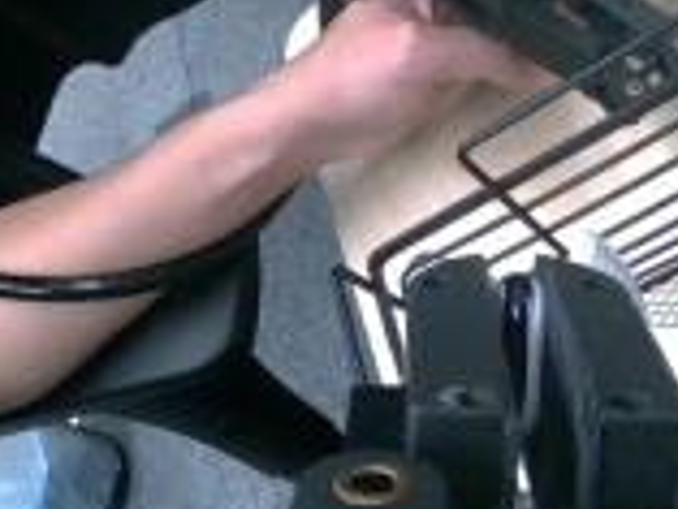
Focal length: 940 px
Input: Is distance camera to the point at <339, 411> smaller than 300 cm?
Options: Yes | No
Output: Yes
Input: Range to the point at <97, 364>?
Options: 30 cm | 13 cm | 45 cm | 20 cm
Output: 45 cm
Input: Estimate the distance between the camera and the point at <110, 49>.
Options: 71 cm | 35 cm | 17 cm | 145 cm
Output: 145 cm
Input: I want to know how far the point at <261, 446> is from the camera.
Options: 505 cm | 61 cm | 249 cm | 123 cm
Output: 61 cm
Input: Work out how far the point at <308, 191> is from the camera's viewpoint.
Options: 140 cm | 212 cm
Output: 140 cm
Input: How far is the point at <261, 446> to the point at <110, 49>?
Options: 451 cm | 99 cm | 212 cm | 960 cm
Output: 99 cm
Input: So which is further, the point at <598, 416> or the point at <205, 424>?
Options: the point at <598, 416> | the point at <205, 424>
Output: the point at <205, 424>
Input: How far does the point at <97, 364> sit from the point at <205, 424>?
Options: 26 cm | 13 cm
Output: 13 cm
